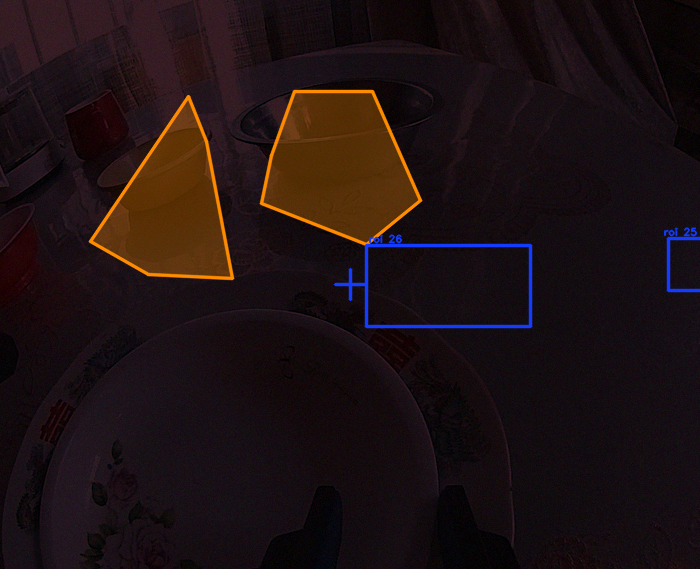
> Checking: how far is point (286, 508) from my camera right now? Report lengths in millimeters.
129 mm
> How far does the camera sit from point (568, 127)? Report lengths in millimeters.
415 mm
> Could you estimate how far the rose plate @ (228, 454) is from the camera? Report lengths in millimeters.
145 mm
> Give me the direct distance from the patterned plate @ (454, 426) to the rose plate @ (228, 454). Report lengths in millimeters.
82 mm
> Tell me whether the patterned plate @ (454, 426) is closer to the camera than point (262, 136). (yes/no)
yes
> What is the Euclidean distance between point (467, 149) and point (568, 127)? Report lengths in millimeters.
147 mm
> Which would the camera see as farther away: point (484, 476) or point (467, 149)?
point (467, 149)
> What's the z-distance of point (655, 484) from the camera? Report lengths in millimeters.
136 mm
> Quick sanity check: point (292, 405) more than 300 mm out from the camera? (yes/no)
no
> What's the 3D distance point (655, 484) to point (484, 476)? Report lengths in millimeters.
96 mm
